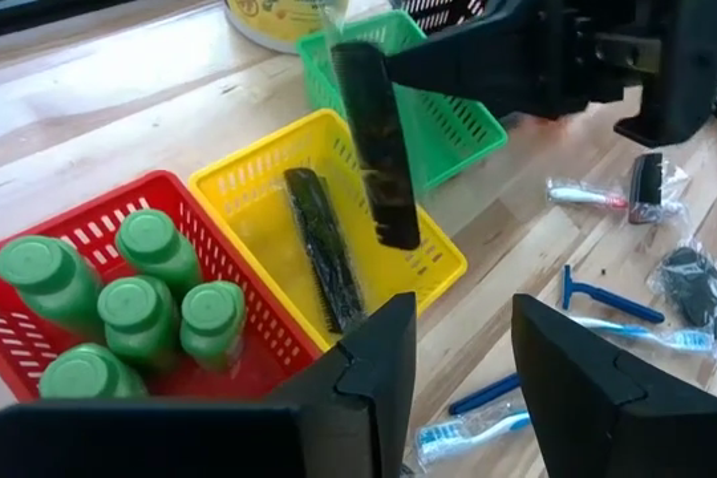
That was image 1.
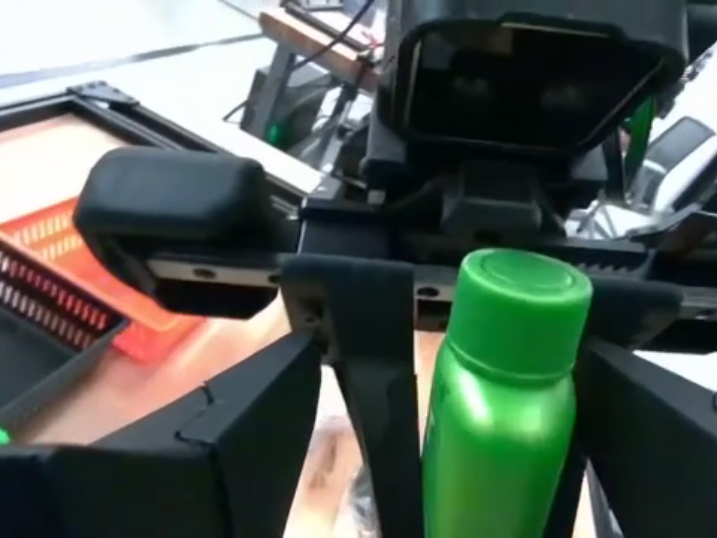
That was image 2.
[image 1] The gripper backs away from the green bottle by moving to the right.
